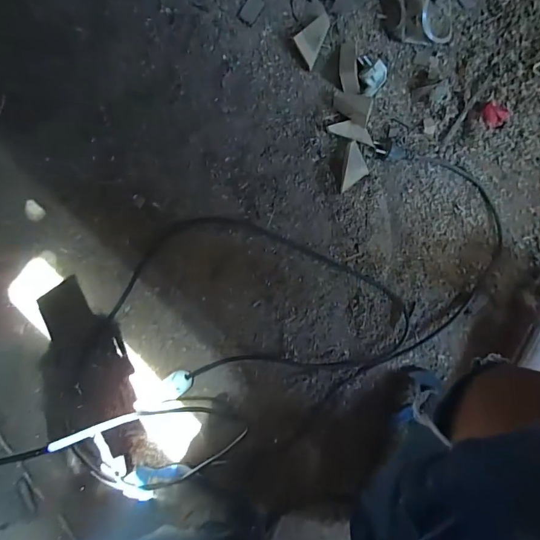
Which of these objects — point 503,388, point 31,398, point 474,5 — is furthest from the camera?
point 31,398

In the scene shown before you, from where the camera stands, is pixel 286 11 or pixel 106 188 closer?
pixel 286 11

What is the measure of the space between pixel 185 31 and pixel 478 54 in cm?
42.4

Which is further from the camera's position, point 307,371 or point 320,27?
point 307,371

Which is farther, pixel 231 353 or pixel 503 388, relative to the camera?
pixel 231 353

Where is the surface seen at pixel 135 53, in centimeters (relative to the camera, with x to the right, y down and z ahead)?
(-20.1, -32.6, 51.5)

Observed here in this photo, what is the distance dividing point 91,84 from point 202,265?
0.320 metres

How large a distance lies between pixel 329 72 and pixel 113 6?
33.5 cm

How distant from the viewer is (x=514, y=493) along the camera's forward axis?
0.208 meters

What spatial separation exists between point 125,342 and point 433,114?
0.587 m

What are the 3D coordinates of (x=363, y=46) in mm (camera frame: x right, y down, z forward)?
(136, -327, 498)

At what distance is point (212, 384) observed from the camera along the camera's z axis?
0.607 meters

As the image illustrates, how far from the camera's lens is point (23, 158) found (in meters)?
0.550

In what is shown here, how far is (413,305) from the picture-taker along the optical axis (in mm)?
571

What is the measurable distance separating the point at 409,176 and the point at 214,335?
1.279 ft

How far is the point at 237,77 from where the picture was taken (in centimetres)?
51.7

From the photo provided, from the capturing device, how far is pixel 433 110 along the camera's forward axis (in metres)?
0.500

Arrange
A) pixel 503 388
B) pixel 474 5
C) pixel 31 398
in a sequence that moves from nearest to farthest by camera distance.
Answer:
1. pixel 503 388
2. pixel 474 5
3. pixel 31 398

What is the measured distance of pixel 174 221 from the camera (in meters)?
0.552

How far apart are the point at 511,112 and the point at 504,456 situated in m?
0.480

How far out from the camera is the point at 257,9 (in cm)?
49.4

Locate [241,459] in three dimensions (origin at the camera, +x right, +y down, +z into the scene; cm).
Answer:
(-4.4, 29.1, 60.3)

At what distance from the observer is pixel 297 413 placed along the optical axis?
0.604m
